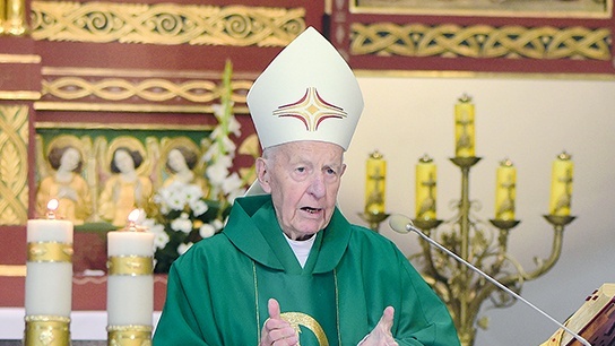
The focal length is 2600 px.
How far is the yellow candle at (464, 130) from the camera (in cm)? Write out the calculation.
Edges: (464, 94), (465, 157)
Actual span ≈ 21.5 cm
Span in the image = sqrt((465 - 464)^2 + (157 - 94)^2) = 63 px
Distance from the camera = focal length * actual span / span in the image = 2600 * 21.5 / 63 = 887.3 cm
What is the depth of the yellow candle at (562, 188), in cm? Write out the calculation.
Edges: (563, 151), (559, 216)
Actual span ≈ 22.2 cm
Span in the image = sqrt((563 - 559)^2 + (216 - 151)^2) = 65 px
Distance from the camera = focal length * actual span / span in the image = 2600 * 22.2 / 65 = 888.0 cm
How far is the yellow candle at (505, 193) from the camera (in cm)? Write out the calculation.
Edges: (506, 158), (504, 221)
Actual span ≈ 21.0 cm
Span in the image = sqrt((506 - 504)^2 + (221 - 158)^2) = 63 px
Distance from the camera = focal length * actual span / span in the image = 2600 * 21.0 / 63 = 866.7 cm
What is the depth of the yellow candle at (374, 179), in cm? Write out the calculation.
Edges: (376, 151), (374, 215)
Actual span ≈ 21.8 cm
Span in the image = sqrt((376 - 374)^2 + (215 - 151)^2) = 64 px
Distance from the camera = focal length * actual span / span in the image = 2600 * 21.8 / 64 = 885.6 cm
